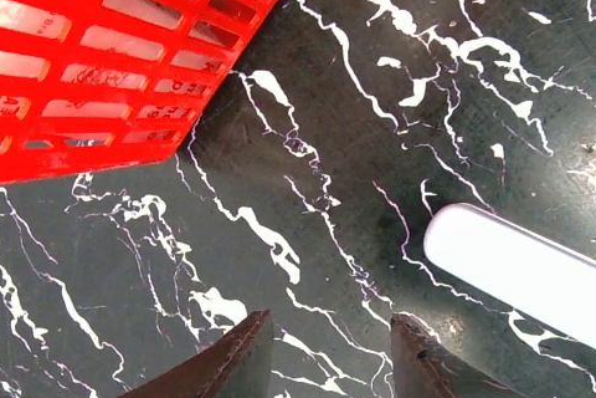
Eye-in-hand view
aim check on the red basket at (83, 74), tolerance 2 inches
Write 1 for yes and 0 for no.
0
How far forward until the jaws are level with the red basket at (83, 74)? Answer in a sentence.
The along-axis distance from the fingertips to the red basket at (83, 74) works out to 3.0 inches.
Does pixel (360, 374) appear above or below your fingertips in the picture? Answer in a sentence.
Pixel (360, 374) appears below the fingertips in the picture.
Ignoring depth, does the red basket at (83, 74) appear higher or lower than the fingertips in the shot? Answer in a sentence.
The red basket at (83, 74) is higher in the shot.
